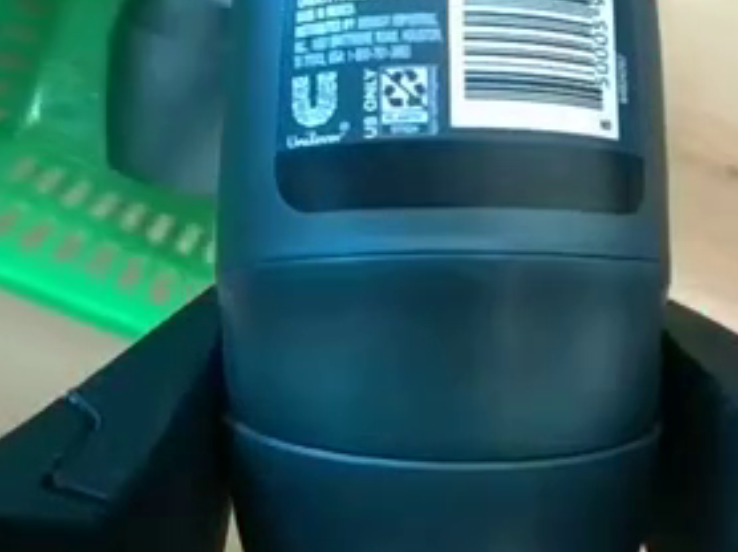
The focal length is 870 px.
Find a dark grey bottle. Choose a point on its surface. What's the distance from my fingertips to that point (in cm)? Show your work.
Where the fingertips would meet: pixel (440, 336), depth: about 10.9 cm
Dark grey bottle: pixel (447, 179), depth: about 7.4 cm
Forward = object depth - fingertip depth = 7.4 - 10.9 = -3.5 cm
Right of the fingertips: about -0.3 cm
Down from the fingertips: about -1.9 cm
Distance = sqrt(forward^2 + right^2 + down^2) = sqrt((-3.5)^2 + (-0.3)^2 + (-1.9)^2) = 4.0 cm
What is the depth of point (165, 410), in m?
0.072
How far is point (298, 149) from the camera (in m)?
0.077
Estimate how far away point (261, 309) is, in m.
0.079
